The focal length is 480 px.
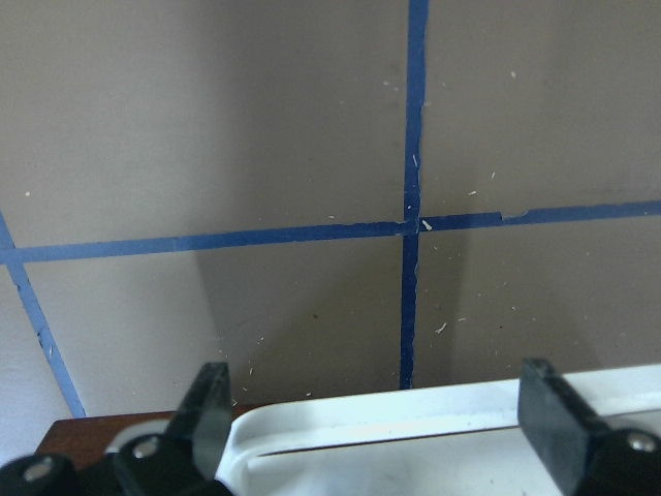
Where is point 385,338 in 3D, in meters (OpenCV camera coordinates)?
(0.032, 0.062, 0.329)

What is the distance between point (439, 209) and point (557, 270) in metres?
0.09

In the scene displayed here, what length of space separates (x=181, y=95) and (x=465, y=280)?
0.20 metres

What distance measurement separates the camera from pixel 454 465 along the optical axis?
204mm

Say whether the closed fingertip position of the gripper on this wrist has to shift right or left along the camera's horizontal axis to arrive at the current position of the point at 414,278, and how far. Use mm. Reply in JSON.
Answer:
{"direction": "right", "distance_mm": 37}

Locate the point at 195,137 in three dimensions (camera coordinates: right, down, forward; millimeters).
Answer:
(-76, -59, 258)

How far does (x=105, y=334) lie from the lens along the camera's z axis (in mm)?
316

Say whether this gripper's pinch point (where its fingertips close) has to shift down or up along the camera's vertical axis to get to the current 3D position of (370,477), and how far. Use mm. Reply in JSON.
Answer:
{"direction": "down", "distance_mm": 57}

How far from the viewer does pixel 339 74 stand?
246 mm

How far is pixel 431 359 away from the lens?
34.0 centimetres

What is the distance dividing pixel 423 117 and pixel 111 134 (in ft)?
0.55

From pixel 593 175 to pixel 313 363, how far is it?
0.21 meters

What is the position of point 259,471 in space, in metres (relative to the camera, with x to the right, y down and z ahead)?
(-0.032, 0.092, 0.198)

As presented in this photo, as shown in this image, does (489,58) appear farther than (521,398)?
Yes

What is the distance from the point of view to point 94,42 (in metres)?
0.23

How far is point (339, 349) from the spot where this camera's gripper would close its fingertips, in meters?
0.18

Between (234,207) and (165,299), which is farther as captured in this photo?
(165,299)

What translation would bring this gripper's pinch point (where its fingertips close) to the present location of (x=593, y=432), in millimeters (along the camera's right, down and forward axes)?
(44, 1, -55)

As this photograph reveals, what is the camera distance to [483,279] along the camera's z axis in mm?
310

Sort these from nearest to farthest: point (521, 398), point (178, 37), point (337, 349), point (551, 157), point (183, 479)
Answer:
point (183, 479)
point (521, 398)
point (178, 37)
point (551, 157)
point (337, 349)

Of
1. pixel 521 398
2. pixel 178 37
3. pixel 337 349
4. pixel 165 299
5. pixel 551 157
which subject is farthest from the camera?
pixel 337 349

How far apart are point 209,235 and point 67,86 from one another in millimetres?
105

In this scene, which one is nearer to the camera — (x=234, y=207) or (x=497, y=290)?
(x=234, y=207)

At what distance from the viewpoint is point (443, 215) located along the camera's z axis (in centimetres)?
28.7

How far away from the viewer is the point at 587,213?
29.1 cm

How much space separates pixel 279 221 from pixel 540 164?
0.504 ft

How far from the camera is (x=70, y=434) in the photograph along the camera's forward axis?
277 millimetres
